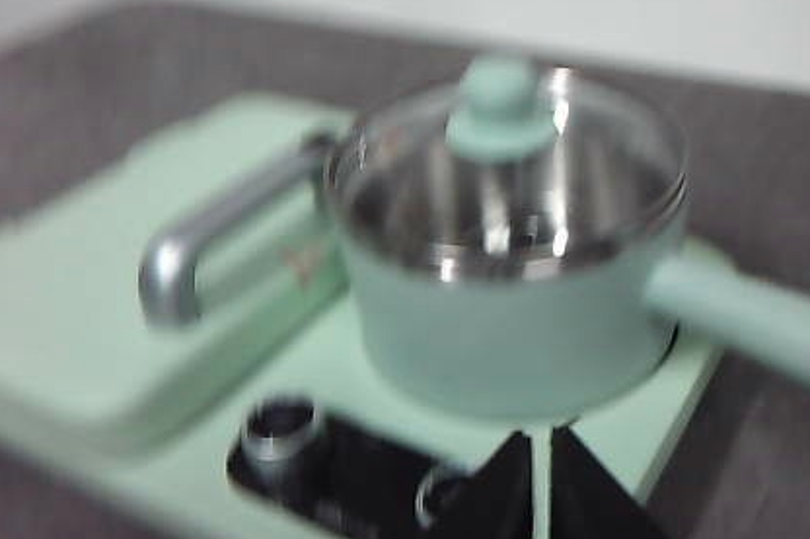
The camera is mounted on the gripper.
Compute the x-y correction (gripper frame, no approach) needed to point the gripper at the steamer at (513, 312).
1.0 cm left; 7.2 cm down
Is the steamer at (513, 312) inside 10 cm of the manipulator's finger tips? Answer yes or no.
no
